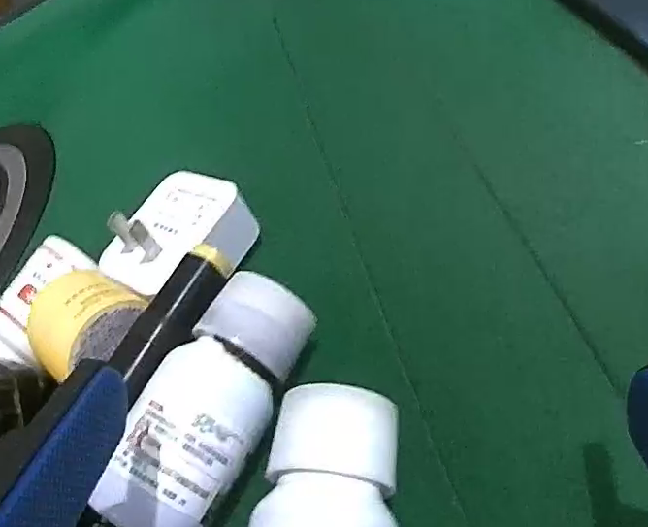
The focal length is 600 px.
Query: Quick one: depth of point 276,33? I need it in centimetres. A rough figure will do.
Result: Approx. 31 centimetres
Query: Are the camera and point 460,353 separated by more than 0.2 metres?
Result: No
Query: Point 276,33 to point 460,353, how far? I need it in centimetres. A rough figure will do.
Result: Approx. 22 centimetres
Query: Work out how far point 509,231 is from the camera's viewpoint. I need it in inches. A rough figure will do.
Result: Approx. 7 inches
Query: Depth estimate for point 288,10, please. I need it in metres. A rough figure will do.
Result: Approx. 0.32 metres
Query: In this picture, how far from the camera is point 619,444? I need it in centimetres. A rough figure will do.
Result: Approx. 13 centimetres
